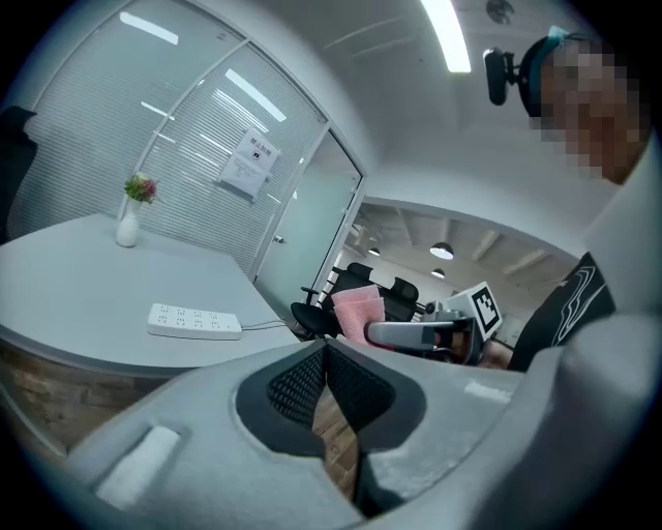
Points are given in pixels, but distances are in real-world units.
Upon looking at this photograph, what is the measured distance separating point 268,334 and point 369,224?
4.960 metres

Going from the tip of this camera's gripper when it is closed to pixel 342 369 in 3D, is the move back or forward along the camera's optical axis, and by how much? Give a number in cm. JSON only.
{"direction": "back", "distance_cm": 2.7}

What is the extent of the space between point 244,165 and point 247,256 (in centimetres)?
77.2

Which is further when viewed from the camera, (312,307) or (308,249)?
(308,249)

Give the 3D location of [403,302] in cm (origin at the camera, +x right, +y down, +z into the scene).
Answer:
(73.8, 40.4, 145.4)

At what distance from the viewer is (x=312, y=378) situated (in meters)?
0.083

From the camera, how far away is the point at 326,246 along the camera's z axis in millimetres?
2226

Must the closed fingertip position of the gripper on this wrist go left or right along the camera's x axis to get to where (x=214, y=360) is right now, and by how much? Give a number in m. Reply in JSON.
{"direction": "left", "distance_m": 0.262}

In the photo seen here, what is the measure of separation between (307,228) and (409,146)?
7.214 feet

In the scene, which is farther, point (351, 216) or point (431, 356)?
point (351, 216)

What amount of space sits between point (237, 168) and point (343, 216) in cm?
154.2

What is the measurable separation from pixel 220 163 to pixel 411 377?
1423 millimetres

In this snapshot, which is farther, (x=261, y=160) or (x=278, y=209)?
(x=278, y=209)

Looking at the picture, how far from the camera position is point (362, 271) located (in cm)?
185.8

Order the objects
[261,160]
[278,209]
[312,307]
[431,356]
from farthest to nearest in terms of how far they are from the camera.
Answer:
[312,307]
[278,209]
[261,160]
[431,356]

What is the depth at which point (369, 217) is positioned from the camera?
4.750m

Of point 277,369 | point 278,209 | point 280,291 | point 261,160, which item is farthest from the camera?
point 280,291

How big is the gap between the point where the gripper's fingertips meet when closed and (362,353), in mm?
29

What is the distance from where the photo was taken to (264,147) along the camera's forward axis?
3.526 feet

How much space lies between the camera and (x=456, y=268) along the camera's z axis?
4303 mm

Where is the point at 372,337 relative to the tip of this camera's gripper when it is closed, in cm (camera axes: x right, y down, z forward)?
(4.0, 3.1, 5.2)

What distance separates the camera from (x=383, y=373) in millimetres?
61

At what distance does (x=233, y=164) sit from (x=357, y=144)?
164.8 centimetres

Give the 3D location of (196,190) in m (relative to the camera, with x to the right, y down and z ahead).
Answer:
(-0.947, -0.506, 0.846)

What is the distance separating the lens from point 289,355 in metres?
0.080

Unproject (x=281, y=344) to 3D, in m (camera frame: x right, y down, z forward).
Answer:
(-0.152, 0.258, 0.448)

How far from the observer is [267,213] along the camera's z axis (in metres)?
1.331
